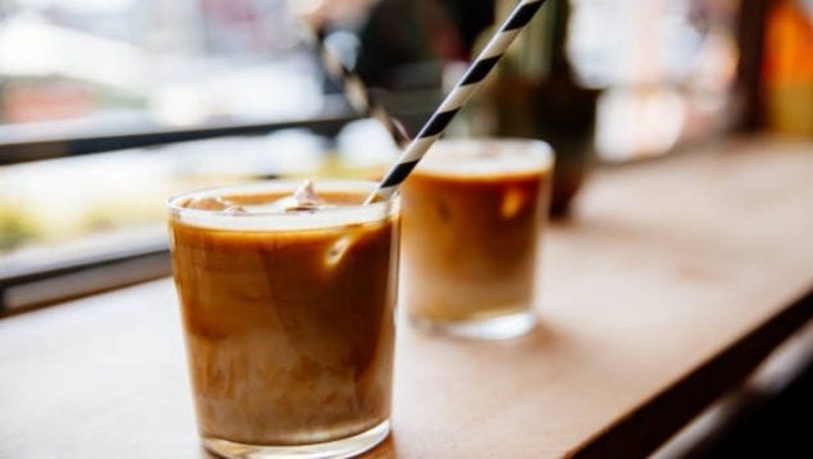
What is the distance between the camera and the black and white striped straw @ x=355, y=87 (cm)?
65.8 cm

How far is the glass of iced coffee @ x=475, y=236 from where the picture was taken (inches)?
26.1 in

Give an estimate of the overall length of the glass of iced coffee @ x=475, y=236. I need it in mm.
102 mm

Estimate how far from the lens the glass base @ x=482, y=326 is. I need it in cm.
67.2 cm

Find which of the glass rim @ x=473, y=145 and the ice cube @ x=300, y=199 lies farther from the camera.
the glass rim

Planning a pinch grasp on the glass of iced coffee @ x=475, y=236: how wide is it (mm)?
70 mm

